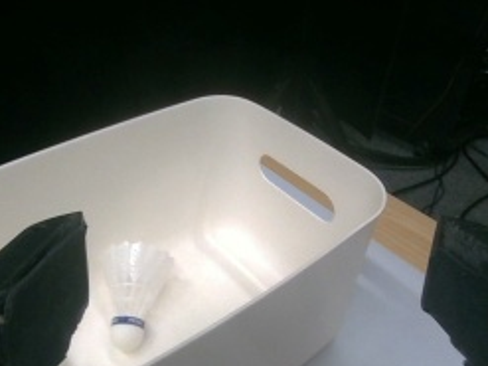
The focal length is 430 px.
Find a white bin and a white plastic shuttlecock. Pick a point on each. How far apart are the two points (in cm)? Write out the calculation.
White bin: at (206, 181), depth ~ 39.4 cm
White plastic shuttlecock: at (139, 264), depth ~ 35.6 cm
Difference across the image ~ 9.0 cm
Depth difference = 39.4 - 35.6 = 3.8 cm
Total distance = sqrt(difference across the image**2 + depth difference**2) = sqrt(9.0**2 + 3.8**2) = 9.8 cm
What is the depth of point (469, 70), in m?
1.256
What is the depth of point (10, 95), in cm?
113.5
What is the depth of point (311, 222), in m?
0.337
